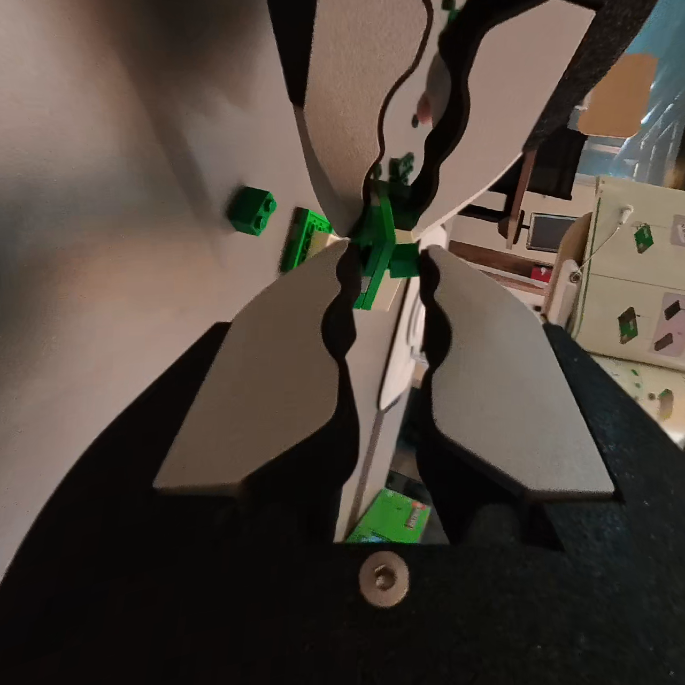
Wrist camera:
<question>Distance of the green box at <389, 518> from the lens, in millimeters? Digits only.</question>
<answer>600</answer>
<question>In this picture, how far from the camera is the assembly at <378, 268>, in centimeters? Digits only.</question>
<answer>13.1</answer>
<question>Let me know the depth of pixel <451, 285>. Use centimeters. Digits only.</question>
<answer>10.2</answer>
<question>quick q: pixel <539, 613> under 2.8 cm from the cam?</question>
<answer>No.</answer>
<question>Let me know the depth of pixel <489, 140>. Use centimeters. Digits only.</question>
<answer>11.5</answer>
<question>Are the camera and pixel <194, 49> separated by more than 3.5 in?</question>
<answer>Yes.</answer>
